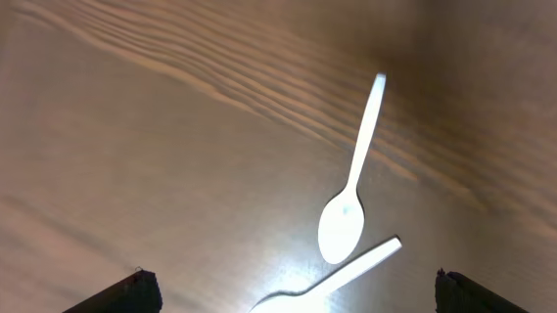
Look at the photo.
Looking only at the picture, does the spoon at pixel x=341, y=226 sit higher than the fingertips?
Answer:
Yes.
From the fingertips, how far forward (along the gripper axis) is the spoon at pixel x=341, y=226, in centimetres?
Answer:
About 16.3 cm.
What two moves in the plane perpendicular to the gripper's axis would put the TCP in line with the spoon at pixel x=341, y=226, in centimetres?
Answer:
Right by 4.2 cm, down by 9.1 cm.
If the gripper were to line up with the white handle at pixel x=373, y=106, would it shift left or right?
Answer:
Right.
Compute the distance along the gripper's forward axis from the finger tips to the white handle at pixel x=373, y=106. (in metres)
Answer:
About 0.206 m.
